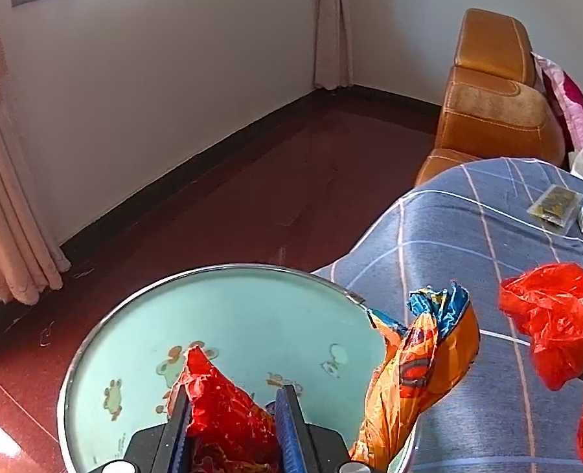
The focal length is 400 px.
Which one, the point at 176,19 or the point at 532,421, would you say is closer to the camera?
the point at 532,421

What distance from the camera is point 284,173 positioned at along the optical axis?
5.955 feet

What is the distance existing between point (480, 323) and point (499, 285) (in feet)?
0.183

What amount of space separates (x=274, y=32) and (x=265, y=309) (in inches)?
76.63

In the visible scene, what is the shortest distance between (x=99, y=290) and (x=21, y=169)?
1.541ft

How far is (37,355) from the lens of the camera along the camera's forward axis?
2.922ft

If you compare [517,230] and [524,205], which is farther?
[524,205]

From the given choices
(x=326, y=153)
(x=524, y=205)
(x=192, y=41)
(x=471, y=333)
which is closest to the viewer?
(x=471, y=333)

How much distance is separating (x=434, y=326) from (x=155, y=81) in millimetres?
1398

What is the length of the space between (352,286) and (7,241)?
0.843 m

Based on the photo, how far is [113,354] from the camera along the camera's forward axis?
10.23 inches

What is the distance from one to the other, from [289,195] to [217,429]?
157.5 centimetres

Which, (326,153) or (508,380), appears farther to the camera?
(326,153)

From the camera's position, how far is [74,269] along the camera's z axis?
1.155 m

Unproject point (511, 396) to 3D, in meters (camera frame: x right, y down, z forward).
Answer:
(0.143, 0.093, 0.210)

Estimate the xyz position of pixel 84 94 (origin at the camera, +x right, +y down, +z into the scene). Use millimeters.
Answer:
(-594, -451, 1030)

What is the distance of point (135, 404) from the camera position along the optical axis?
0.290 m

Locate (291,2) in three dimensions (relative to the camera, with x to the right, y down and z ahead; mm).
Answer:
(47, -1311, 1953)

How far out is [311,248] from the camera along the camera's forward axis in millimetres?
1372

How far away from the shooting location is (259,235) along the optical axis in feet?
4.622

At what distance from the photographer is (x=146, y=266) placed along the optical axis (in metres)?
1.226

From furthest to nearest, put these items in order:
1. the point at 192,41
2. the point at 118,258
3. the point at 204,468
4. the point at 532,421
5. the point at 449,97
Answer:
the point at 192,41 → the point at 118,258 → the point at 449,97 → the point at 532,421 → the point at 204,468

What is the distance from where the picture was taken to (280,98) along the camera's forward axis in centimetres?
216.6
